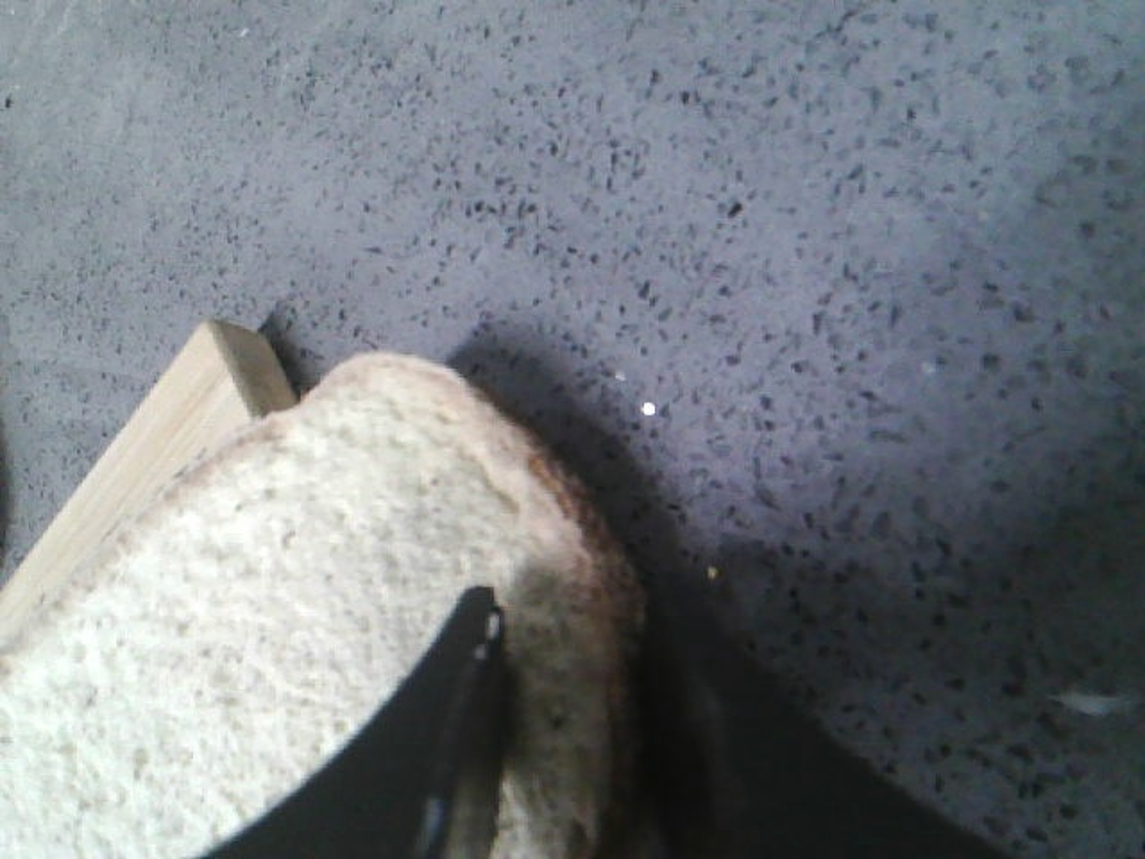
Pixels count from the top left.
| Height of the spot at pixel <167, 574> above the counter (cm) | 4.2 |
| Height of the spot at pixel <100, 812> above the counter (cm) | 4.2 |
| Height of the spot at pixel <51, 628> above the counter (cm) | 4.6 |
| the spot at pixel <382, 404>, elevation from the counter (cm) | 3.5 |
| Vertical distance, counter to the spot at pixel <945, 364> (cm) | 0.0 |
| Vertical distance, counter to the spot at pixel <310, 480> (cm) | 3.7 |
